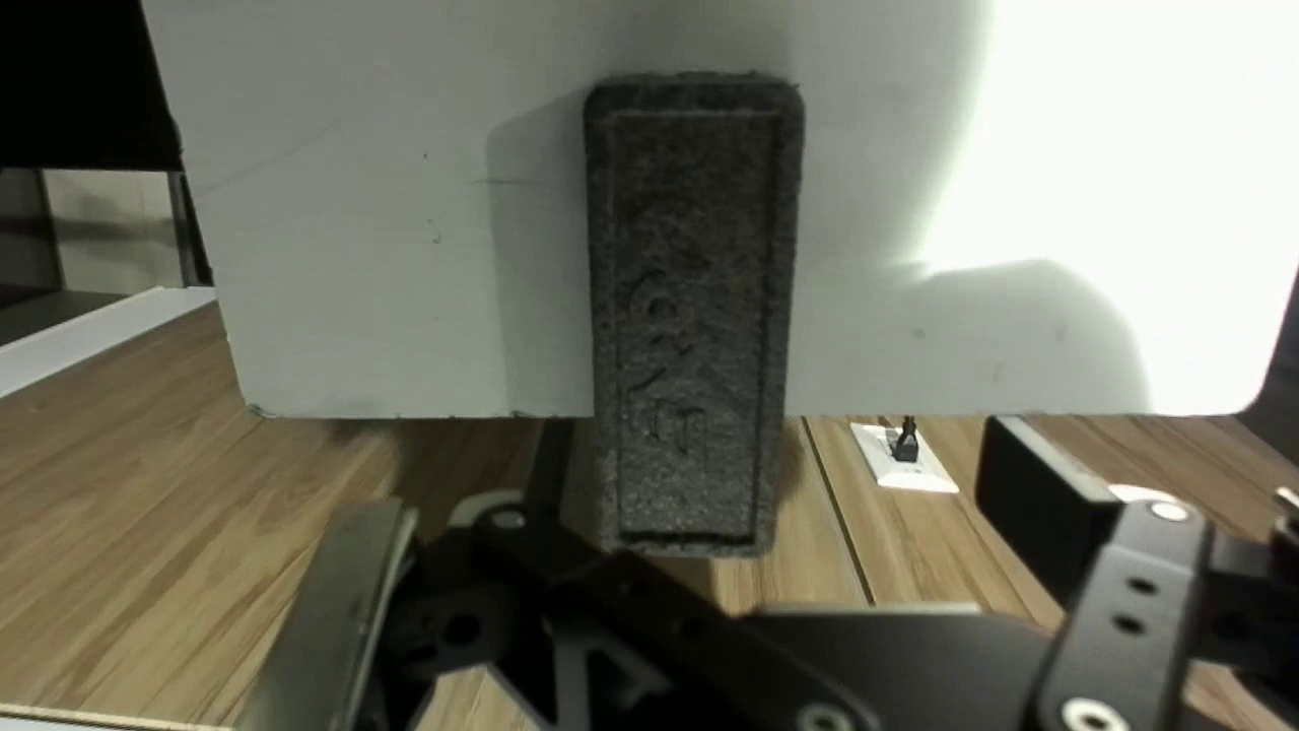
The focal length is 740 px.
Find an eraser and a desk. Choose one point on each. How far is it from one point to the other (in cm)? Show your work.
Eraser: pixel (694, 315), depth ≈ 16.9 cm
Desk: pixel (177, 515), depth ≈ 63.5 cm
Gap across the image ≈ 43.5 cm
Depth gap = 63.5 − 16.9 = 46.6 cm
Distance = √(gap across the image² + depth gap²) = √(43.5² + 46.6²) = 63.7 cm
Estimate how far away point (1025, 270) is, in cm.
20.0
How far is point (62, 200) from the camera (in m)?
1.229
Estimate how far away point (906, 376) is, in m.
0.214
